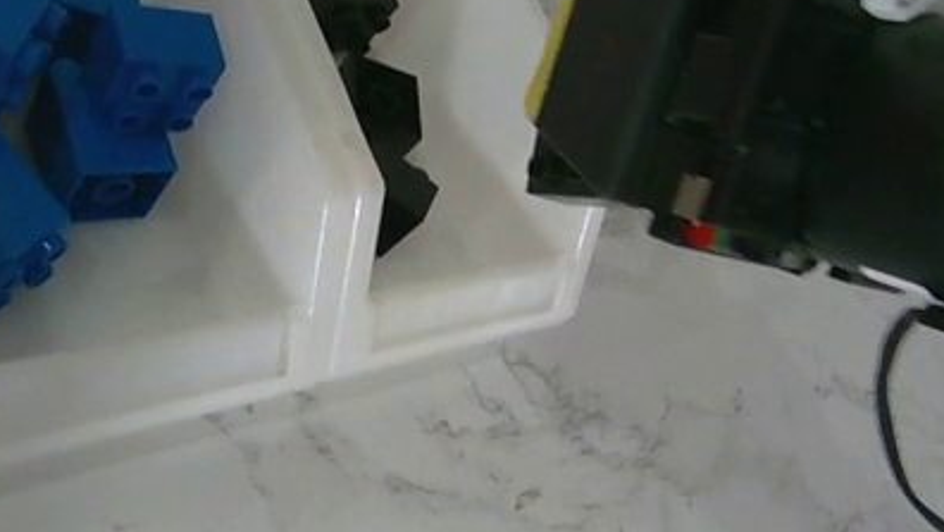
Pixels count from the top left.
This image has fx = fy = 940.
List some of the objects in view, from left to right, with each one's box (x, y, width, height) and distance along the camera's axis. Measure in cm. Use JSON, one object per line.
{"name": "blue toy brick", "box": [26, 60, 150, 162], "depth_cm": 27.7}
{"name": "blue toy brick", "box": [83, 5, 143, 129], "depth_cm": 26.3}
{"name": "black toy brick", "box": [341, 55, 81, 105], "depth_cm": 36.7}
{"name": "black toy brick", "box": [377, 160, 62, 98], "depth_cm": 34.1}

